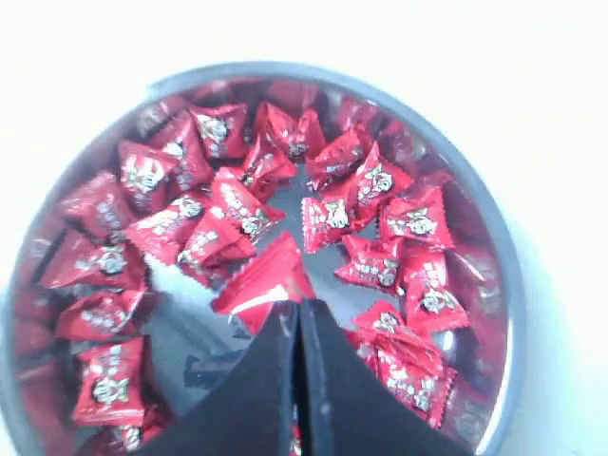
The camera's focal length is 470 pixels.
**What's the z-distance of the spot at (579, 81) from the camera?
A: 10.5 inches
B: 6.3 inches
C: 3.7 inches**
A

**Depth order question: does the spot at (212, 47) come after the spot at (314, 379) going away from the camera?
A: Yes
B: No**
A

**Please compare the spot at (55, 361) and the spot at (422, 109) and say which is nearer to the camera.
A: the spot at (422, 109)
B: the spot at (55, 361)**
B

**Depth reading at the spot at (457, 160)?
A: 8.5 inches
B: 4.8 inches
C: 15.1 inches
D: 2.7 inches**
A

